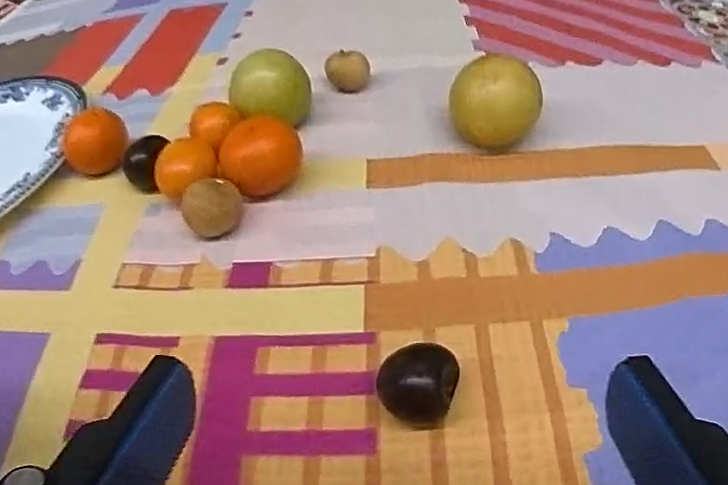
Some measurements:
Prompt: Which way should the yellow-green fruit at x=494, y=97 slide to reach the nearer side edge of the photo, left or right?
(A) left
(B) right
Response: B

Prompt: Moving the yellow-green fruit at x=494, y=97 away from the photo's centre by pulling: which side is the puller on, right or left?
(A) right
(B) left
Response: A

